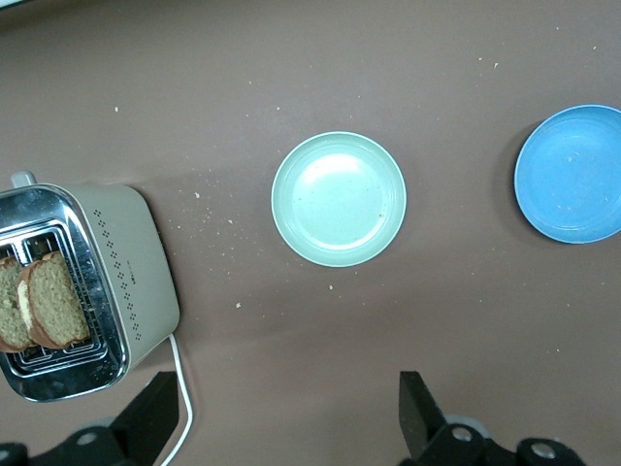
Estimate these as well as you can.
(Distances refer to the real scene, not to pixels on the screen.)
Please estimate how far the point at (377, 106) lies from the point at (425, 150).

Just about 9.7 centimeters.

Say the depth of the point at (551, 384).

I'd say 60.3 centimeters.

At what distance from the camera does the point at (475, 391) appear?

Roughly 60.9 centimeters from the viewpoint.

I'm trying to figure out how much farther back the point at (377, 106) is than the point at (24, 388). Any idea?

By about 11.9 centimeters.

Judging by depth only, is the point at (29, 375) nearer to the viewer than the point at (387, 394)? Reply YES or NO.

YES

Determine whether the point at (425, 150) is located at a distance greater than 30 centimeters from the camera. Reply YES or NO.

YES

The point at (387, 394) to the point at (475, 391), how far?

roughly 14.4 centimeters

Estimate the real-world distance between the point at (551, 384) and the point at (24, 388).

They're about 74.5 centimeters apart.

